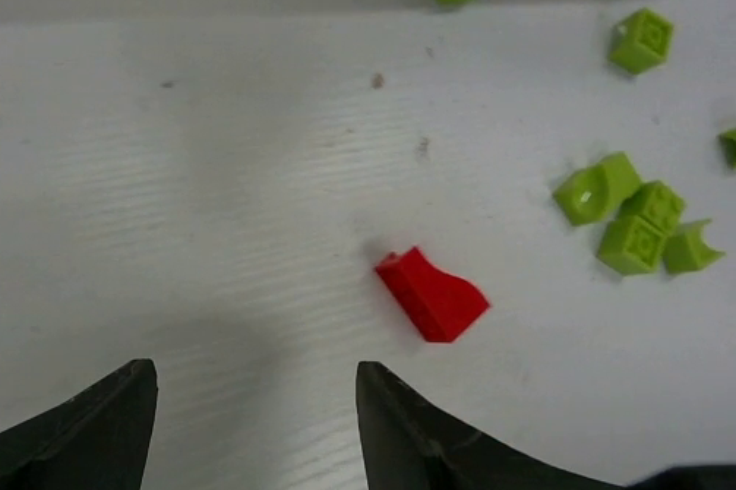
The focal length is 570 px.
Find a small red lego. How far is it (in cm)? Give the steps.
Pixel: (439, 302)
Opposite edges: (394, 253), (464, 328)
Size in the image = √((464 - 394)² + (328 - 253)²) = 103 px
Real size ≈ 3.3 cm
Distance = focal length · real size / size in the image = 570 · 3.3 / 103 = 18.3 cm
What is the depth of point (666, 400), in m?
0.222
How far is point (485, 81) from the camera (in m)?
0.205
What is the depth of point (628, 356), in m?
0.218
